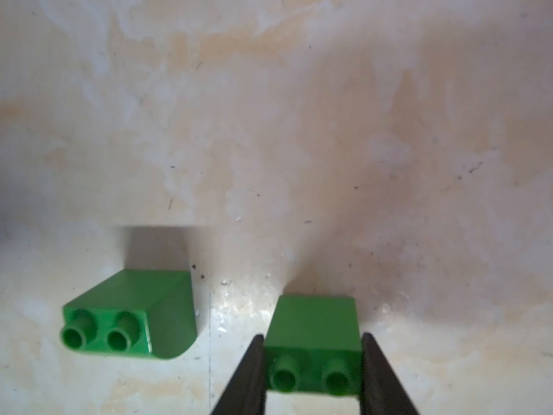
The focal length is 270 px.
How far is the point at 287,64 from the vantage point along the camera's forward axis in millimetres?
97

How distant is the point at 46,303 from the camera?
140mm

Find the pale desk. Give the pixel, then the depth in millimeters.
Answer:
(458, 132), 89 millimeters

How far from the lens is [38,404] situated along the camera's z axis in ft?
0.51

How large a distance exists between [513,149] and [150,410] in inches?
7.61

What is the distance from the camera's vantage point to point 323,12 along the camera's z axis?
91 mm

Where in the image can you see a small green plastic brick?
(313,319)

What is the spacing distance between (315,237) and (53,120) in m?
0.12

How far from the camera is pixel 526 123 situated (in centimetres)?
8.4

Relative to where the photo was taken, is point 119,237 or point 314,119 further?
point 119,237

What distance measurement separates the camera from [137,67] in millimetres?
108

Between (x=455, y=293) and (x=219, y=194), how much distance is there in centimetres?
10.3

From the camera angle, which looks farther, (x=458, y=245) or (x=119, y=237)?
(x=119, y=237)

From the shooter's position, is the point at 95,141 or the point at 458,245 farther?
the point at 95,141

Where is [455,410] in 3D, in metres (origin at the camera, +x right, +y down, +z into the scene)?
(0.079, 0.083, 0.111)

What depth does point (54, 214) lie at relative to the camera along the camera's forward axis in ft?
0.42

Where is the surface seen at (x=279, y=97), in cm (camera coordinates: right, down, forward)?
(0.2, -3.8, 10.0)

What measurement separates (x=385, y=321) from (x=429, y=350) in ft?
0.07

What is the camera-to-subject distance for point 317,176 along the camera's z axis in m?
0.10
